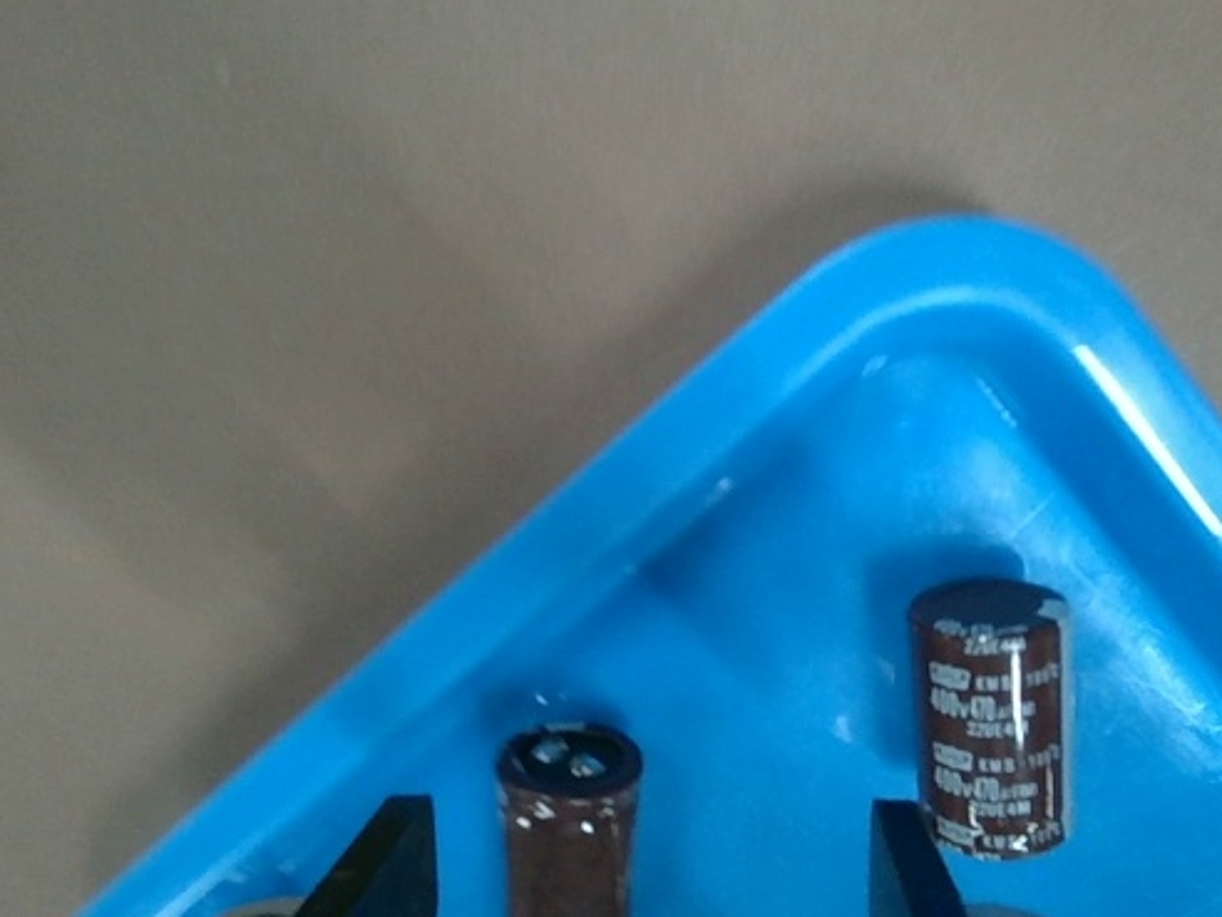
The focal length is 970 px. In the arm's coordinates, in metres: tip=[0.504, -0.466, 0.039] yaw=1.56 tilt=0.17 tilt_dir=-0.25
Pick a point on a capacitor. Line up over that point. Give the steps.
Capacitor: at (570, 880)
Spot straight below the gripper: (670, 749)
Gap right in the picture: about -0.017 m
Gap up in the picture: about -0.013 m
Picture right, in the arm's axes = (cos(yaw), sin(yaw)) = (cos(1.56), sin(1.56)) = (0.011, 1.000)
Picture up, in the arm's axes = (-sin(yaw), cos(yaw)) = (-1.000, 0.011)
Move = gap right * picture right + gap up * picture up = -0.017 * (0.011, 1.000) + (-0.013) * (-1.000, 0.011) = (0.013, -0.017) m
New position = tip + move = (0.504, -0.466) + (0.013, -0.017) = (0.517, -0.483) m
Distance to move = sqrt(0.013^2 + (-0.017)^2) = 0.021 m
Lined up to begin with (within 0.02 m)? 0.021 >= 0.02, so no
